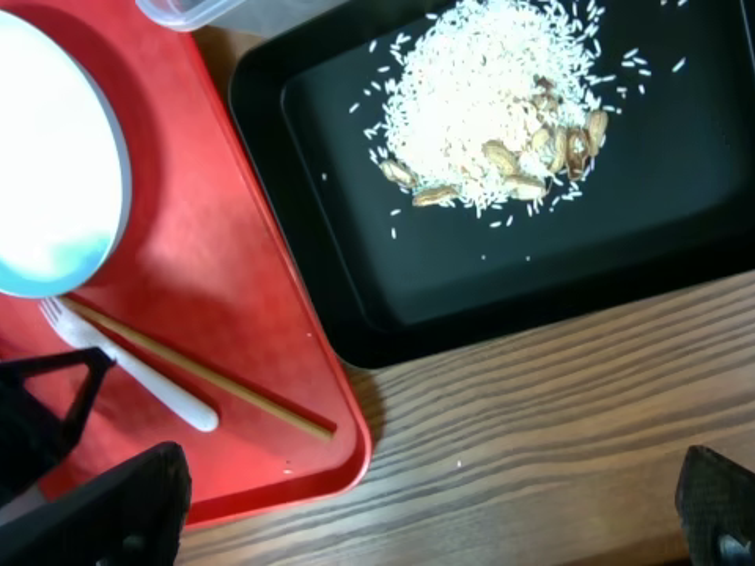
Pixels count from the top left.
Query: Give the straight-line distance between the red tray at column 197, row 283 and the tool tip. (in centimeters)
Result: The fingertips are 30.3 cm from the red tray at column 197, row 283.
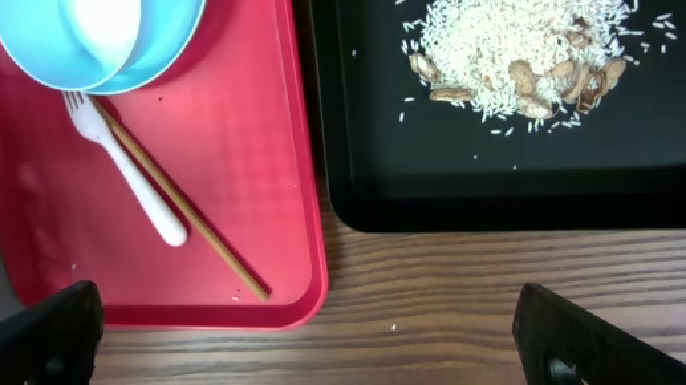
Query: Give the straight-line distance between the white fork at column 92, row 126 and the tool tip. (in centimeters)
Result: The fingertips are 30.1 cm from the white fork at column 92, row 126.
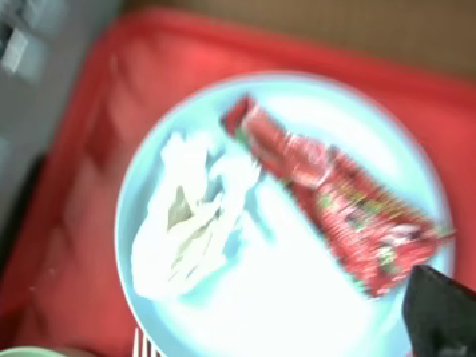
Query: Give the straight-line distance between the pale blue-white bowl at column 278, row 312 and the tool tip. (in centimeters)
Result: The fingertips are 17.6 cm from the pale blue-white bowl at column 278, row 312.
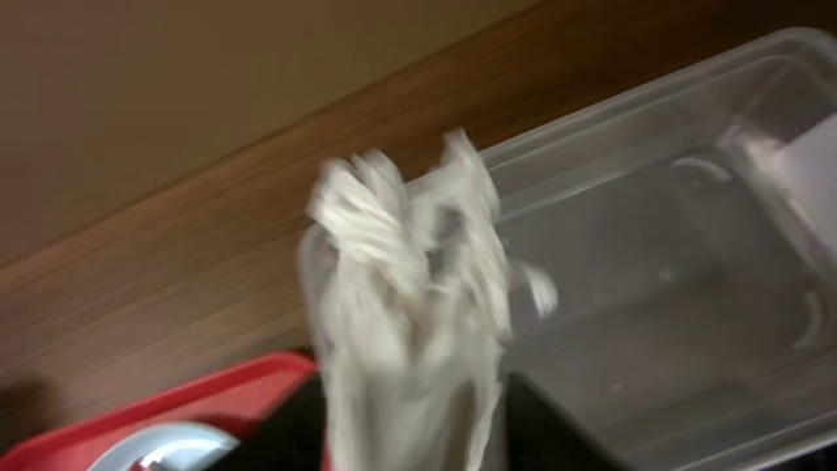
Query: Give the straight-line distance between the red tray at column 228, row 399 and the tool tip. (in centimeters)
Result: The fingertips are 28.6 cm from the red tray at column 228, row 399.
